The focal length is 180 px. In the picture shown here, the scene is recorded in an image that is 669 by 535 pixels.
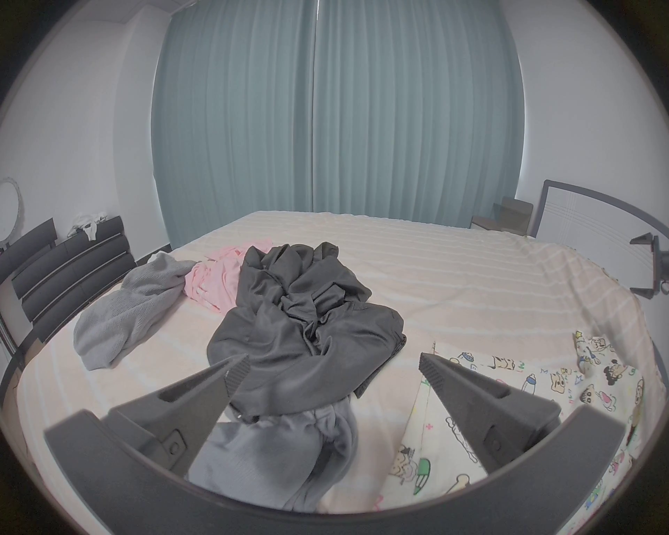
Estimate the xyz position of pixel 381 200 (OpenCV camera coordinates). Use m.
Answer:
(0.347, -0.486, 1.246)

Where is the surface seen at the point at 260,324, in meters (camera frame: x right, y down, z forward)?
(-0.079, 0.060, 0.180)

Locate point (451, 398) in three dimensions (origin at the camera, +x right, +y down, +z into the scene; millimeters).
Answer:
(52, 59, 60)

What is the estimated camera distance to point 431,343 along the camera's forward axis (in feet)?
0.793

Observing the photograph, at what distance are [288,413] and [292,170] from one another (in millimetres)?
1354

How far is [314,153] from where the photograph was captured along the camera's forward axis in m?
1.109

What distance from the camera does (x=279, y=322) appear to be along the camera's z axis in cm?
18.3

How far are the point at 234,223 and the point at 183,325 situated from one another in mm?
746

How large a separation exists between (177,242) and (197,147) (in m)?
1.054

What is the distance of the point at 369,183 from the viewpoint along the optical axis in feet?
3.927

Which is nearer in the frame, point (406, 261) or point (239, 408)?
point (239, 408)

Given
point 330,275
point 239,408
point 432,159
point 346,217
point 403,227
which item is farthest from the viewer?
point 432,159

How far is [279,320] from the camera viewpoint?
185mm

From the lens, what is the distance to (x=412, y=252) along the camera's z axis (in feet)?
1.830

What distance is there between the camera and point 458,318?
28.8 centimetres

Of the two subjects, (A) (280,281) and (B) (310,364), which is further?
(A) (280,281)

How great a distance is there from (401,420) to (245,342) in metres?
0.187

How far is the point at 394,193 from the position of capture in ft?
3.967

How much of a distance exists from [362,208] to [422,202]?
0.454m

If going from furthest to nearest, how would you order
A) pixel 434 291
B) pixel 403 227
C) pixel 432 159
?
pixel 432 159 → pixel 403 227 → pixel 434 291

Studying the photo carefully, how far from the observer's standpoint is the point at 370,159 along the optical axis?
1117 millimetres

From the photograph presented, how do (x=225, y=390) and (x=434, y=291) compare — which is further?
(x=434, y=291)

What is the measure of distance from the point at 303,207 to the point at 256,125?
731mm
